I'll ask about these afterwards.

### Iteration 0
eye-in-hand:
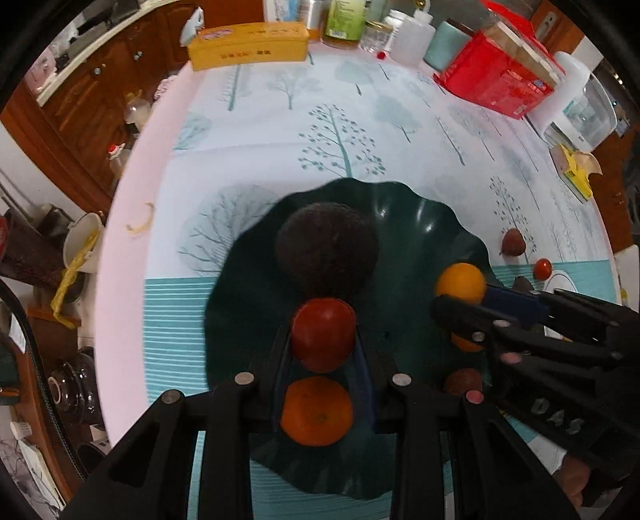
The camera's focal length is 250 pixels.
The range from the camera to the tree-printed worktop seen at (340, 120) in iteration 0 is 9.1 in.

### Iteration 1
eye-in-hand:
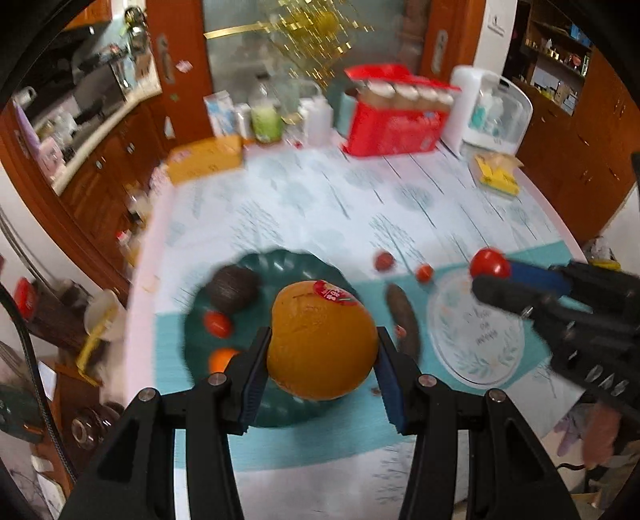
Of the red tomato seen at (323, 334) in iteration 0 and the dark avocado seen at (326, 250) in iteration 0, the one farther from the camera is the dark avocado.
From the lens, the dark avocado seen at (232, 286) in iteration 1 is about 11.0 in away.
